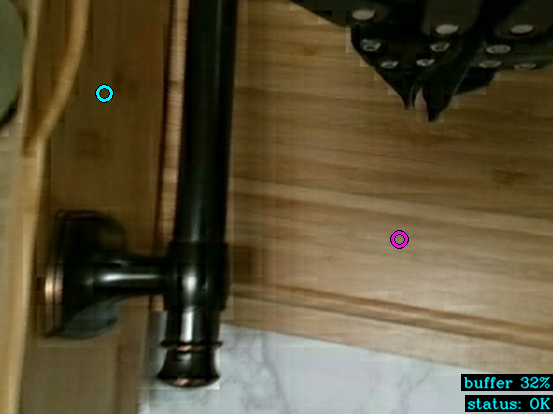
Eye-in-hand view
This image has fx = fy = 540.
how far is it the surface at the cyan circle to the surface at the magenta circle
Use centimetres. 16.0 centimetres
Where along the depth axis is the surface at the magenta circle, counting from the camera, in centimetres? 27.8 centimetres
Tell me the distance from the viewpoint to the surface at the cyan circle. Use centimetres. 25.7 centimetres
